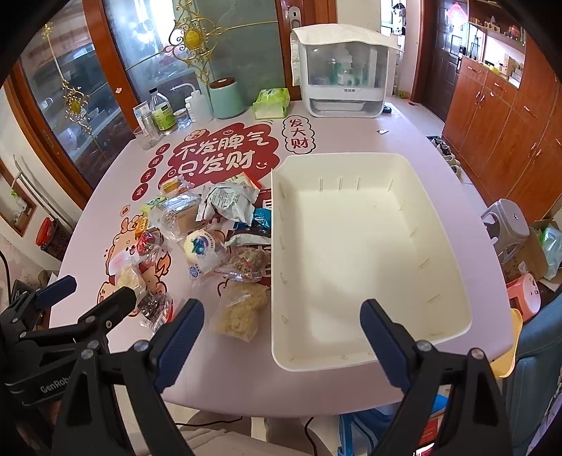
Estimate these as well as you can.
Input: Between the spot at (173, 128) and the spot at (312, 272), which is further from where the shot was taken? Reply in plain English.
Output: The spot at (173, 128) is the more distant one.
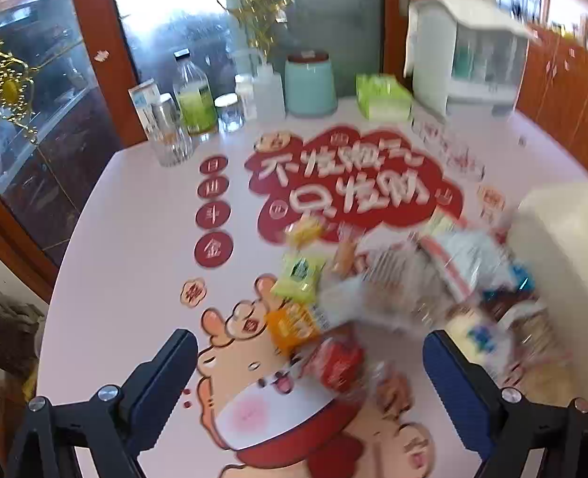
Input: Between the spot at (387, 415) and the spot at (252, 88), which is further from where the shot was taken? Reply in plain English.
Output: The spot at (252, 88) is the more distant one.
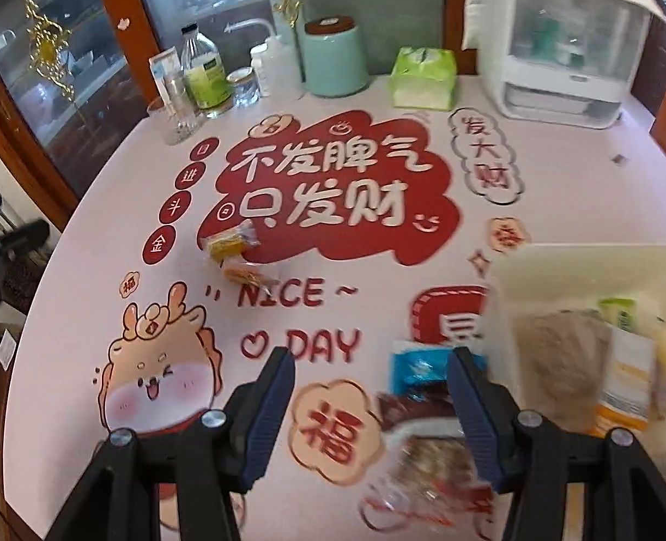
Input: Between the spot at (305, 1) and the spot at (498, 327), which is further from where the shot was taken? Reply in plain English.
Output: The spot at (305, 1) is the more distant one.
